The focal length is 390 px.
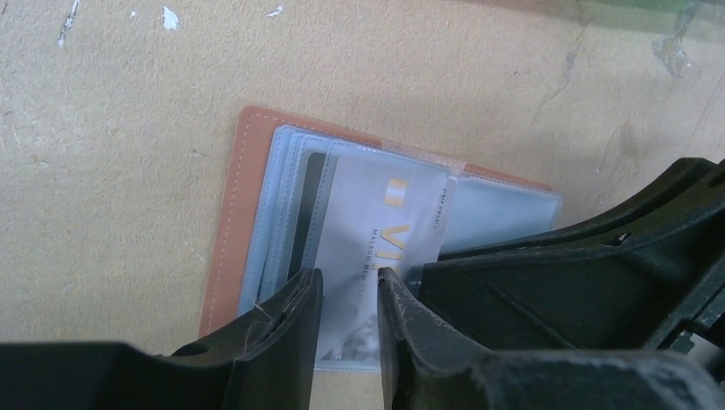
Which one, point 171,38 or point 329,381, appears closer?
point 171,38

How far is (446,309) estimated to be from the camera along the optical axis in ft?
0.50

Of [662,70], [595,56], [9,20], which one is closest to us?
[9,20]

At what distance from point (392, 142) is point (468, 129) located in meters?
0.04

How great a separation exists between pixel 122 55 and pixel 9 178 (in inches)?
2.09

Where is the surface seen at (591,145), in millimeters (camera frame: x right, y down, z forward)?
(129, -34, 214)

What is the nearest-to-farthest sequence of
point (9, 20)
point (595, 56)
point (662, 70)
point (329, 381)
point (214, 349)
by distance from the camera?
point (214, 349) → point (9, 20) → point (329, 381) → point (595, 56) → point (662, 70)

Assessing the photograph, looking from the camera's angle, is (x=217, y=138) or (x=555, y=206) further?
(x=555, y=206)

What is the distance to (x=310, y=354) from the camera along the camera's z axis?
0.369 ft

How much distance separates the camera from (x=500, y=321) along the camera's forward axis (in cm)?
14.3

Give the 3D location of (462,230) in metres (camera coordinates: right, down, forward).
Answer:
(0.046, 0.012, 0.175)

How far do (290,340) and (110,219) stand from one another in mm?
92

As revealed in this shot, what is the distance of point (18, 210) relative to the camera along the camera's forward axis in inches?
4.95

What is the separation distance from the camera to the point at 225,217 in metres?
0.15

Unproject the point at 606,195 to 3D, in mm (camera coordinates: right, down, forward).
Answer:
(144, -6, 224)

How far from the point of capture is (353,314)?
0.537 feet

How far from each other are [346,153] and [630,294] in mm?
108

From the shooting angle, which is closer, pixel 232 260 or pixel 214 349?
pixel 214 349

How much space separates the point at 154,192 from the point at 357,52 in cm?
9.6

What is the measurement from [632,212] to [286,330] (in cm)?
13.5

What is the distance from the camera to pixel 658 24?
0.721 ft

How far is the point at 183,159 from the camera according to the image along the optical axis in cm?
14.1

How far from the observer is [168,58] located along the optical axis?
0.443 ft
